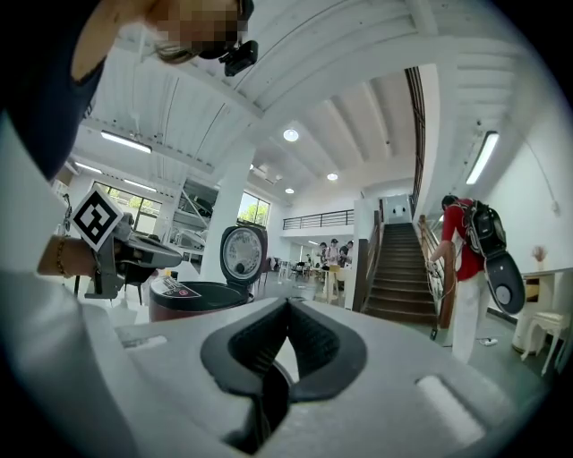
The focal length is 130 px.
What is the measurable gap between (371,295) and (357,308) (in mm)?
505

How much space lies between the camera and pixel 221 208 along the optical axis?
1.485 metres

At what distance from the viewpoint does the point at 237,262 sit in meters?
0.605

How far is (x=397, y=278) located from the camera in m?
2.287

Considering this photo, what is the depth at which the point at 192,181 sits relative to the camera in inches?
56.10

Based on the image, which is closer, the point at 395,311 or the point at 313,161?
the point at 395,311

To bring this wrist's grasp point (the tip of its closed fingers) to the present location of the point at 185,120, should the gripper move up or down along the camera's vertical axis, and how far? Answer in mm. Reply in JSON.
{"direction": "up", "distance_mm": 1826}

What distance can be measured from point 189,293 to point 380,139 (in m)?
7.279

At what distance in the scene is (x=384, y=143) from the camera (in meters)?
4.541

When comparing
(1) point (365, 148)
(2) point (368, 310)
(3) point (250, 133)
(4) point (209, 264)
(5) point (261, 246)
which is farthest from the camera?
(1) point (365, 148)

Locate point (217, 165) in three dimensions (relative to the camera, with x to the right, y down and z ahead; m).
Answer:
(-1.571, -1.445, 2.620)

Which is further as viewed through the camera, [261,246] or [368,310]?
[368,310]

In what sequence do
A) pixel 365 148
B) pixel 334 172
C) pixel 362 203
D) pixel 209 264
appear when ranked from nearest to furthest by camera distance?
1. pixel 209 264
2. pixel 362 203
3. pixel 365 148
4. pixel 334 172

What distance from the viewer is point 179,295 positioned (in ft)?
0.855

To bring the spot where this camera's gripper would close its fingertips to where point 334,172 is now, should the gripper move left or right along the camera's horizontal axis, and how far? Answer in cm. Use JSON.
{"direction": "right", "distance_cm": 258.4}

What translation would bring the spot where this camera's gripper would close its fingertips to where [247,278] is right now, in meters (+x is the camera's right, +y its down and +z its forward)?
(-0.170, 0.161, 0.453)

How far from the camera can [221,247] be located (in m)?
0.640

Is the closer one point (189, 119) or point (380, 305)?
point (189, 119)

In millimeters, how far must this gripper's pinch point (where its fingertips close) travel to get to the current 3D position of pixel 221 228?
1543

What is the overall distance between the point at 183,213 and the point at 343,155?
6.847m

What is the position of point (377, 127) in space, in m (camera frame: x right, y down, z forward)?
(3.585, -4.125, 4.033)

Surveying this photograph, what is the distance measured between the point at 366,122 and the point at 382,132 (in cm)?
82.9

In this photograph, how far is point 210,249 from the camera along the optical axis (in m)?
1.361

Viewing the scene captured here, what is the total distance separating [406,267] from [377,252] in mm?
881

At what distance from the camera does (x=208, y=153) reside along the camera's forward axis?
2322 millimetres

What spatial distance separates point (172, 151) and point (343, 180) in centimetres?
722.7

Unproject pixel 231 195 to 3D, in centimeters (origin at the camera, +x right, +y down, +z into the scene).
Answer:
(-69.6, -42.7, 156.0)
